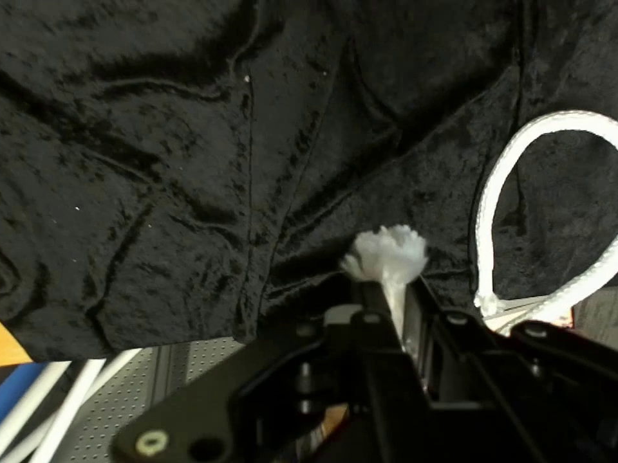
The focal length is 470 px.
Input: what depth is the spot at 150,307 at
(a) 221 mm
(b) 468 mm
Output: (b) 468 mm
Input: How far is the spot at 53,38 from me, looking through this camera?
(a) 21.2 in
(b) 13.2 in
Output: (b) 13.2 in
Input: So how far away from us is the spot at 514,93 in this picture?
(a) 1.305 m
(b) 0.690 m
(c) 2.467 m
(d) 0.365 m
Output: (d) 0.365 m
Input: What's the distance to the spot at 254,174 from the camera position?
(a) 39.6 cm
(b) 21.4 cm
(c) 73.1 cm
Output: (a) 39.6 cm
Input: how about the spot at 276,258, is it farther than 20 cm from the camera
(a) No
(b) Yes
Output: (b) Yes
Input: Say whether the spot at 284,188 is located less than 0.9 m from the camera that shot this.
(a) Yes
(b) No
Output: (a) Yes
